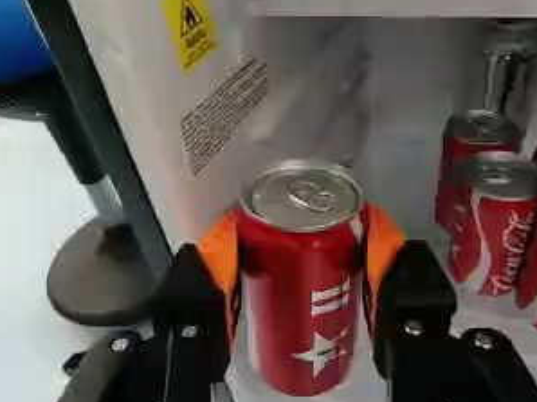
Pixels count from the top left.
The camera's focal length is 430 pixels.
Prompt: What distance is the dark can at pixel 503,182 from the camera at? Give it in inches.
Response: It's about 11.4 inches away.

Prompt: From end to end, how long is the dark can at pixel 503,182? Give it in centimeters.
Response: Around 10.8 centimeters long.

